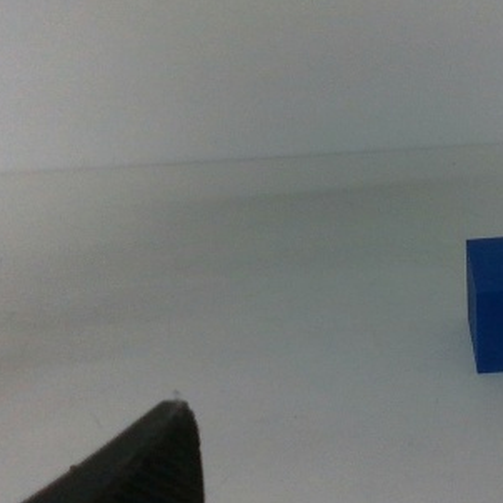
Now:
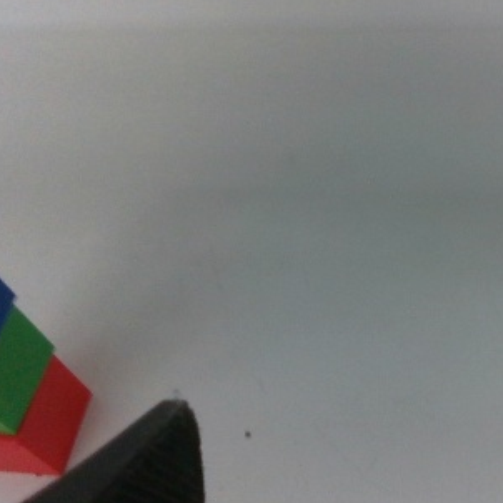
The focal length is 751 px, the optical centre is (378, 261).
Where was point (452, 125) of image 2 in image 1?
[337, 211]
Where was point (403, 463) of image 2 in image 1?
[261, 480]
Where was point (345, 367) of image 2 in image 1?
[203, 398]
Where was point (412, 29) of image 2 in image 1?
[303, 152]
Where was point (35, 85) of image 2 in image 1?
out of view
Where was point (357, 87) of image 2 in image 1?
[246, 191]
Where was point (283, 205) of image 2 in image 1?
[157, 275]
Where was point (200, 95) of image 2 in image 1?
[87, 204]
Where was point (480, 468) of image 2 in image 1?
[352, 477]
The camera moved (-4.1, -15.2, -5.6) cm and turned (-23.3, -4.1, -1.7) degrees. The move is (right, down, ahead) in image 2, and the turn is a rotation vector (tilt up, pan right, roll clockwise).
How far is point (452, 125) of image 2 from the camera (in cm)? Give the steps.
Same point in image 1: (337, 211)
Lens distortion: small
With the camera's turn undone = (337, 211) rotated by (23.3, 4.1, 1.7) degrees = (397, -124)
Shift in y = -124 - 125 = -249 px
Pixels from centre = -124 - 261 = -385 px
Depth = (focal length * move down - pixels from centre * move ahead) / shift = (751 * (-15.2) - (-385) * (-5.6)) / (-249) = (-11415.2 - 2156) / (-249) = -13571.2 / (-249) = 54.5 cm
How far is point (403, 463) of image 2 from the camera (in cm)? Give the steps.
Same point in image 1: (261, 480)
Lens distortion: small
With the camera's turn undone = (261, 480) rotated by (23.3, 4.1, 1.7) degrees = (317, 165)
Shift in y = 165 - 463 = -298 px
Pixels from centre = 165 - 261 = -96 px
Depth = (focal length * move down - pixels from centre * move ahead) / shift = (751 * (-15.2) - (-96) * (-5.6)) / (-298) = (-11415.2 - 537.6) / (-298) = -11952.8 / (-298) = 40.1 cm
